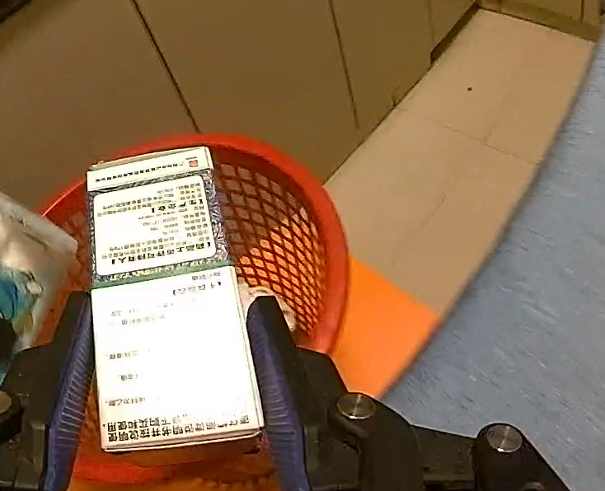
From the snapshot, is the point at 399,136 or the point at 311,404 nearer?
the point at 311,404

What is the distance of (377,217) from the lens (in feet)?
3.83

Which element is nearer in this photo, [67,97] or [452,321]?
[452,321]

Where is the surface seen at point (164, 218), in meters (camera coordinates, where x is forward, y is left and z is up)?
(0.122, 0.034, 0.006)

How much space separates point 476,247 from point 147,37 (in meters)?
0.80

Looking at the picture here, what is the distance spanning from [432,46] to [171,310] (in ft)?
4.70

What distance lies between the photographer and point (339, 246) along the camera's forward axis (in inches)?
9.16

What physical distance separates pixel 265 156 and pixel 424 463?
21.7 centimetres

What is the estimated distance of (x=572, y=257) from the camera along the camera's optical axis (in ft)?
0.69

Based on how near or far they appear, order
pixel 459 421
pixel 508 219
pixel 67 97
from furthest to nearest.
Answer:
1. pixel 67 97
2. pixel 508 219
3. pixel 459 421

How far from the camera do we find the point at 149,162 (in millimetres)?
131

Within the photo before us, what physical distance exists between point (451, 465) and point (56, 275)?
0.16 meters

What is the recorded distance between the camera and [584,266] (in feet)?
0.67

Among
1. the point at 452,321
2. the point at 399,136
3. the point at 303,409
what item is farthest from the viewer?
the point at 399,136

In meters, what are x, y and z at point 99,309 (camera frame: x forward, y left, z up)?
(0.109, 0.046, -0.016)

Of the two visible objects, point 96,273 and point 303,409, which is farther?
point 96,273

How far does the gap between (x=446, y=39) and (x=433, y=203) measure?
610mm

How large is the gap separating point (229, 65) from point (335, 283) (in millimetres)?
692

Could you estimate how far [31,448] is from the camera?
70 millimetres

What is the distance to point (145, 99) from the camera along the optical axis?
0.72 metres

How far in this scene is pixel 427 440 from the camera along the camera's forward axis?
0.09 meters

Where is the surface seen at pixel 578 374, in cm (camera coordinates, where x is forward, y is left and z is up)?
(18.0, -11.5, -5.4)

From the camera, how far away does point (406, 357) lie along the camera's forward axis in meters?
0.38
